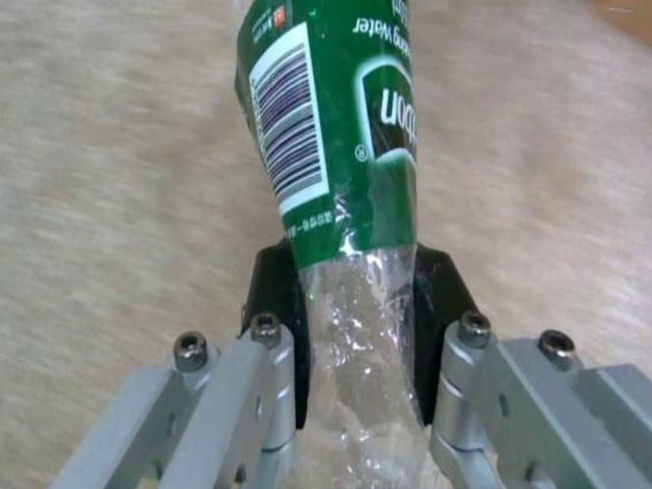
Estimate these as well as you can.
Tell me the distance from the viewpoint to the surface at <358, 193>. [inches]
3.9 inches.
the camera and the surface at <504, 72> more than 6 inches apart? True or false?
True.
Quick one: depth of the surface at <606, 320>, in inches?
11.1 inches.
what depth is the surface at <69, 146> at
[inches]
6.5 inches.
